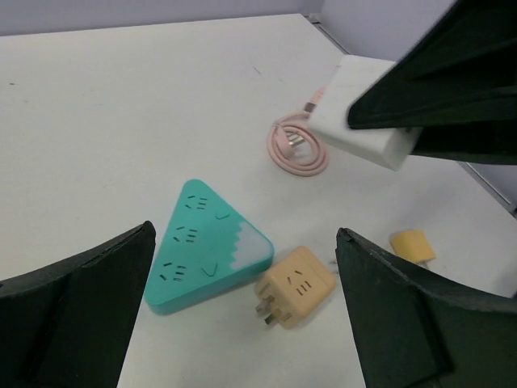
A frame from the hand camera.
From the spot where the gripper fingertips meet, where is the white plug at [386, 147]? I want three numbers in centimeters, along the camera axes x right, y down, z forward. (7.4, -4.3, 1.6)
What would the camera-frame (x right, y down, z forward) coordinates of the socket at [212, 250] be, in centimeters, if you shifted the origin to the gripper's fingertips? (-3.9, 3.8, 17.2)
